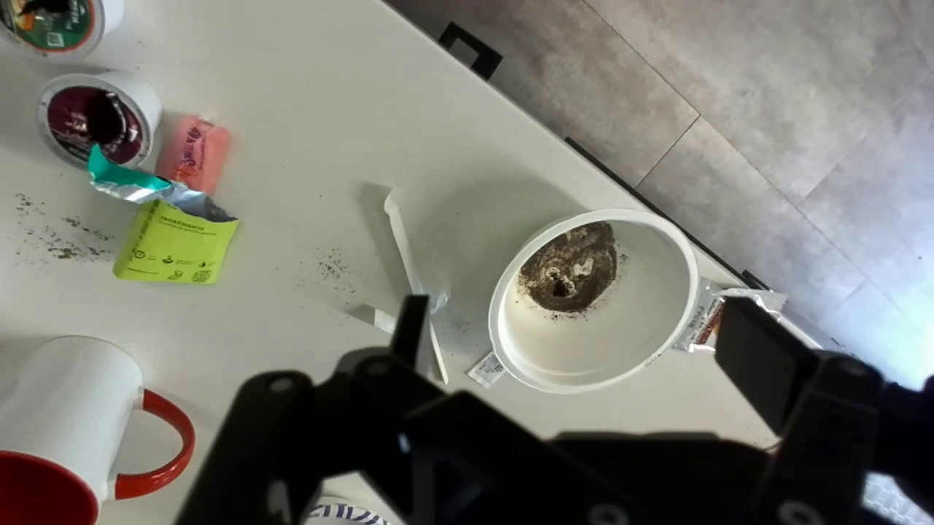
[request] Does the round bowl have a width larger than 8 centimeters? Return a boolean.
[reply] True
[request] Find the distance between the round bowl at column 642, row 313 and the smooth bench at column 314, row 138. Reply in plain English.
[reply] Around 27.3 centimeters.
[request] Estimate the camera's range to the smooth bench. Reply in plain English.
[reply] Depth: 33.3 centimeters.
[request] Find the depth of the round bowl. Reply in plain English.
[reply] I'd say 41.9 centimeters.
